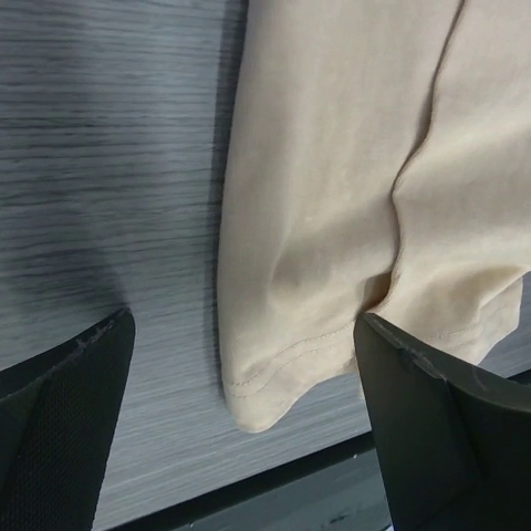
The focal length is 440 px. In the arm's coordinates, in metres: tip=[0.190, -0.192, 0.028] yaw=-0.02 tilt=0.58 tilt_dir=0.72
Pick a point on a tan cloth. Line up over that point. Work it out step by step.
Tan cloth: pixel (440, 127)
Where the gripper would land: (235, 307)
Gap right in the picture ~ 0.091 m
Gap up in the picture ~ 0.055 m
Picture right, in the arm's axes = (cos(yaw), sin(yaw)) = (cos(-0.02), sin(-0.02)) = (1.000, -0.020)
Picture up, in the arm's axes = (-sin(yaw), cos(yaw)) = (0.020, 1.000)
Move = gap right * picture right + gap up * picture up = 0.091 * (1.000, -0.020) + 0.055 * (0.020, 1.000) = (0.092, 0.053) m
New position = tip + move = (0.190, -0.192) + (0.092, 0.053) = (0.282, -0.139) m
Length of the move = sqrt(0.092**2 + 0.053**2) = 0.106 m
Lined up already (within 0.02 m)? 0.106 >= 0.02, so no
